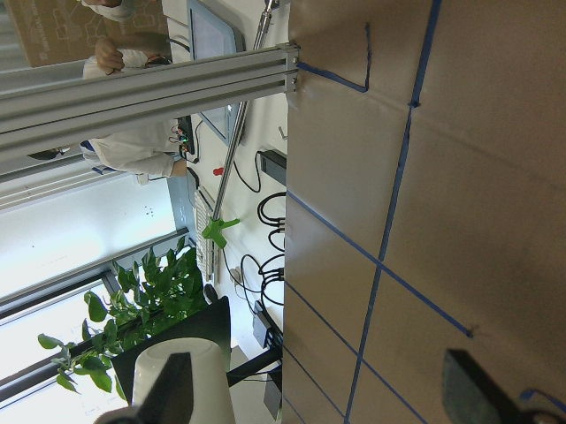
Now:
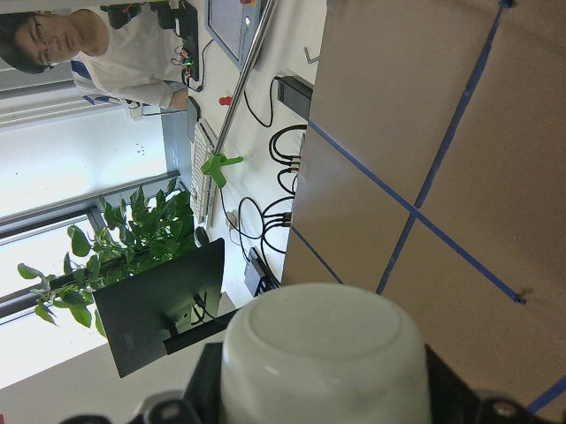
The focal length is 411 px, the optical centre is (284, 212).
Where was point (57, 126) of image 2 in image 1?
[69, 198]
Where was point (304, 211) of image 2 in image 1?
[294, 267]
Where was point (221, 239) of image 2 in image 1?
[226, 297]
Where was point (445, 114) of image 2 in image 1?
[387, 185]
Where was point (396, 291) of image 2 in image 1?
[378, 334]
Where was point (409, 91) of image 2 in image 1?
[359, 167]
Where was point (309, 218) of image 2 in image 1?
[298, 273]
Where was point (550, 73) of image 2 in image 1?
[453, 155]
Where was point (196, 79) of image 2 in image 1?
[192, 153]
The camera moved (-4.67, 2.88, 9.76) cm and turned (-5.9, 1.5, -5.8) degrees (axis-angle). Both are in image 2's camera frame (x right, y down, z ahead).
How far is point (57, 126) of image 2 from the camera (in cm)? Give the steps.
In image 1: (69, 198)
Lens distortion: small
Corrected for the turn = (69, 198) rotated by (5.9, -1.5, 5.8) degrees = (57, 132)
Disparity in y = 132 - 126 = 6 px, too small to triangulate
Depth ~ 324.6 cm
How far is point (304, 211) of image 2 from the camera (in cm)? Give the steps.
In image 1: (294, 267)
Lens distortion: small
Corrected for the turn = (294, 267) rotated by (5.9, -1.5, 5.8) degrees = (280, 225)
Disparity in x = 280 - 304 = -24 px
Pixels from centre = 280 - 284 = -4 px
Depth = (focal length * move right - pixels from centre * move ahead) / disparity = (411 * (-4.67) - (-4) * 9.76) / (-24) = (-1919.37 - (-39.04)) / (-24) = -1880.33 / (-24) = 78.3 cm
